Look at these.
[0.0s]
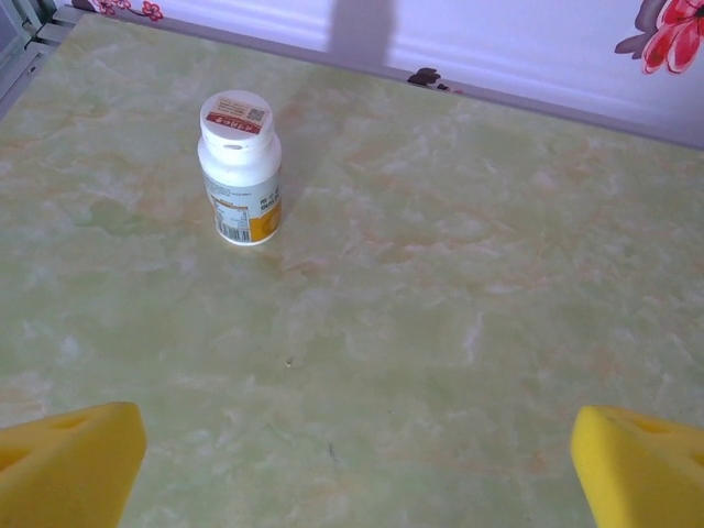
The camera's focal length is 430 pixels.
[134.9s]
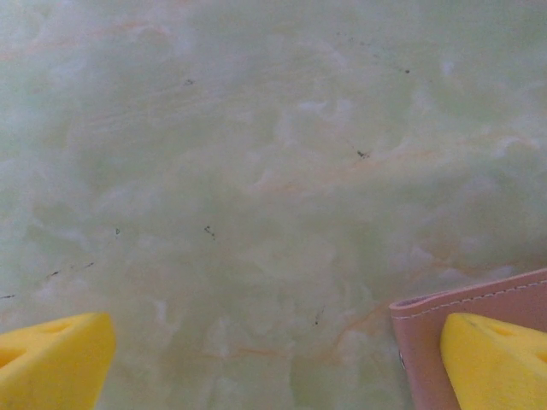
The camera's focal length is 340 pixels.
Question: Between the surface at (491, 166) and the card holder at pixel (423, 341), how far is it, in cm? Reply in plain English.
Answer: I get 5.7 centimeters.

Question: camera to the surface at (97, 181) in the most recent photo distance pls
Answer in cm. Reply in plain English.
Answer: About 10.7 centimeters from the camera.

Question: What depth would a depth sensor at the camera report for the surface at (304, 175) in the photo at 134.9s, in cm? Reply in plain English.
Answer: Approximately 10.5 centimeters.

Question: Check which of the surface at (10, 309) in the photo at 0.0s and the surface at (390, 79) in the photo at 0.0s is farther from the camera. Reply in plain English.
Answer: The surface at (390, 79) in the photo at 0.0s.

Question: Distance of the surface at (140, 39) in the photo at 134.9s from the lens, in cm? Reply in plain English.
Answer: The surface at (140, 39) in the photo at 134.9s sits about 10.9 centimeters away.

